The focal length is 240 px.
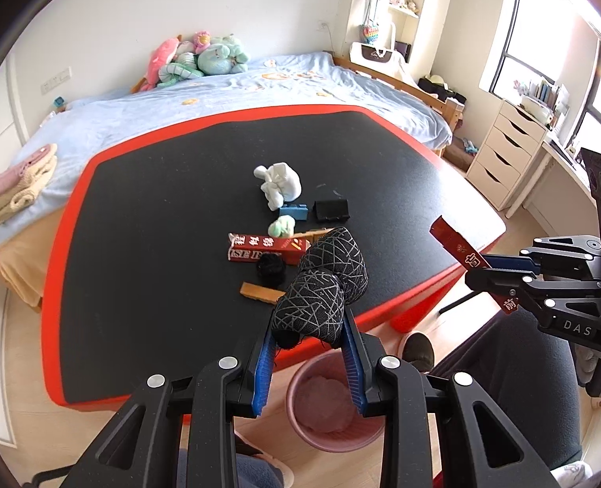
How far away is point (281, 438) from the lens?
0.460 meters

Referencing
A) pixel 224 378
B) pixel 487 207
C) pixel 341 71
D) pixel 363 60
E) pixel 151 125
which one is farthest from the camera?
pixel 363 60

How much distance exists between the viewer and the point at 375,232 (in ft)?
0.908

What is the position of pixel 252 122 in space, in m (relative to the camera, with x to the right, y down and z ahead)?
(-0.099, -0.250, 0.449)

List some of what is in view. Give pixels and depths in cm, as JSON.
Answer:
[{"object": "counter", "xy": [148, 266], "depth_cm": 22.1}, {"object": "rolled black sock", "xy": [321, 282], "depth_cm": 9.8}, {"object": "black clip", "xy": [332, 210], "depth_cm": 27.8}, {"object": "wood strip", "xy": [260, 293], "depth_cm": 21.1}, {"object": "pink bin", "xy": [325, 408], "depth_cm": 50.1}]

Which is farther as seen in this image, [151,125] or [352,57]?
[352,57]

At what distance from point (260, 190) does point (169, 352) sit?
219 millimetres

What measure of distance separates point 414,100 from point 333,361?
42.55 inches

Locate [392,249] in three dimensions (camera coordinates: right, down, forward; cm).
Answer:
(10.4, 0.6, 26.2)

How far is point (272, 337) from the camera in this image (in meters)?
0.094

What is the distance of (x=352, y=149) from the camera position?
1.327 feet

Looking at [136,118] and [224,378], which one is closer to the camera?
[224,378]

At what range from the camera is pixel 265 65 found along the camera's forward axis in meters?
1.196

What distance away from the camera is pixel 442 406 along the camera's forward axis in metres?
0.056

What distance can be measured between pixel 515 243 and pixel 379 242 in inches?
55.51

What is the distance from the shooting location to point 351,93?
3.027 feet

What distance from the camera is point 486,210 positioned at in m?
0.342

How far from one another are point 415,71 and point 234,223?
218.5cm
